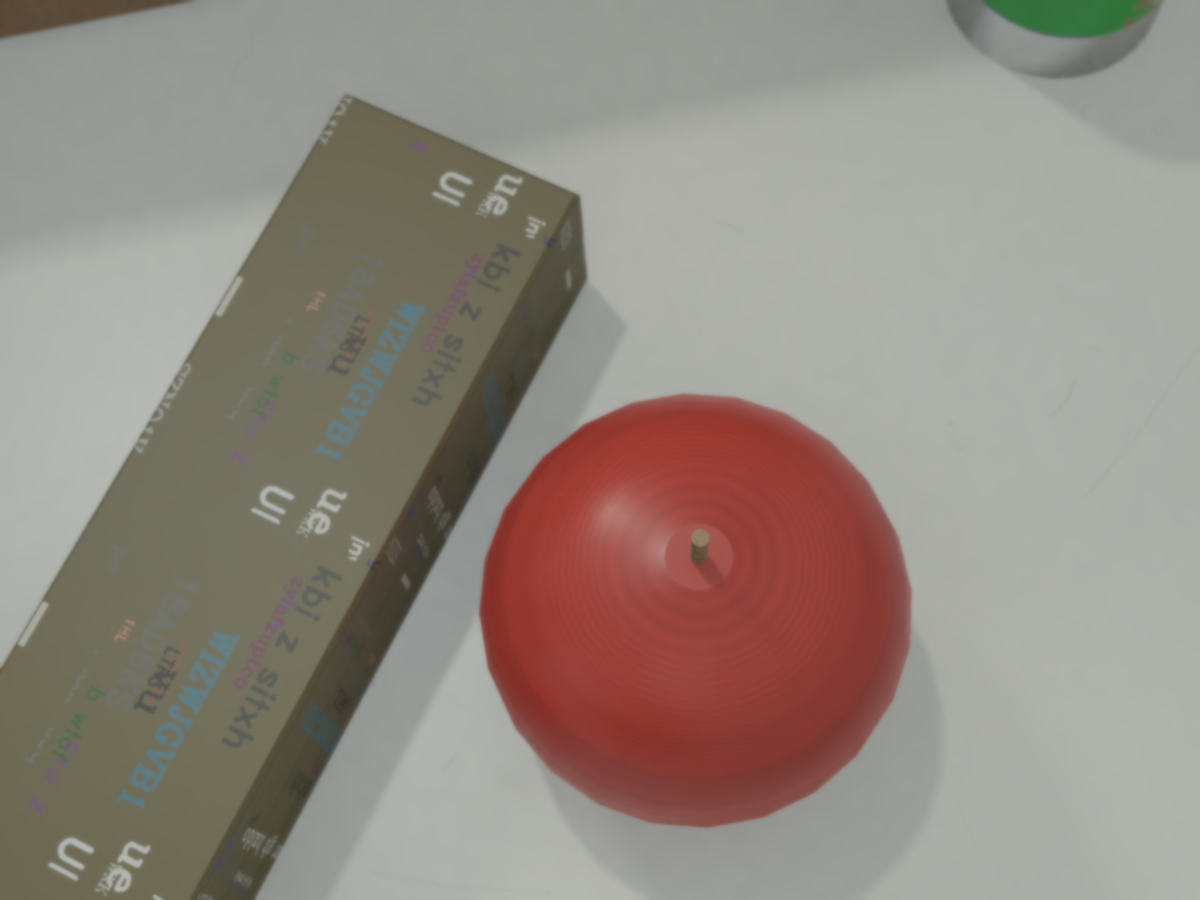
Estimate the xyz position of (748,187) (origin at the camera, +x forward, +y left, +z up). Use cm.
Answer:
(35.2, -2.9, 5.0)

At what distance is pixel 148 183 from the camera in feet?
1.17

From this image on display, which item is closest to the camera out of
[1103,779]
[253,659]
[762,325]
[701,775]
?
[701,775]

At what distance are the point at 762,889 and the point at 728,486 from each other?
81 millimetres

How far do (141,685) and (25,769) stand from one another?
0.071 feet

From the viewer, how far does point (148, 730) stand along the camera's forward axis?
0.28m

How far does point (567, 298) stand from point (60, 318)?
9.7 cm

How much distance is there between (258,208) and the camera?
353mm

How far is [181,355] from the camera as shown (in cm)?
34.4

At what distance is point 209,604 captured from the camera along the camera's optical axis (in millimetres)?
291

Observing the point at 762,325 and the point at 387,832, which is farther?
the point at 762,325

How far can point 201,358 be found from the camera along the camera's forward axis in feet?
1.00

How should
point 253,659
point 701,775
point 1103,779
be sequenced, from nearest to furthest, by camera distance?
point 701,775 < point 253,659 < point 1103,779

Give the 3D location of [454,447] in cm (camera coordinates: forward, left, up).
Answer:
(30.6, 2.4, 0.0)

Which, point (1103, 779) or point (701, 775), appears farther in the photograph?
point (1103, 779)

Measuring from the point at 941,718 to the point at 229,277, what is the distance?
15.6 centimetres

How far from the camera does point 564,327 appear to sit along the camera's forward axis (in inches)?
13.53

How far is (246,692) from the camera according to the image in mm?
286

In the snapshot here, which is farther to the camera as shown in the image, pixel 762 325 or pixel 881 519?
pixel 762 325

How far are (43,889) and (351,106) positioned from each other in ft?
0.46

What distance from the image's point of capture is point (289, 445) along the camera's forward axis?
0.981 feet

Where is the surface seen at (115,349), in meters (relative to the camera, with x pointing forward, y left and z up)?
(0.345, 0.091, 0.019)

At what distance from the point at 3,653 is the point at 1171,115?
0.791 feet
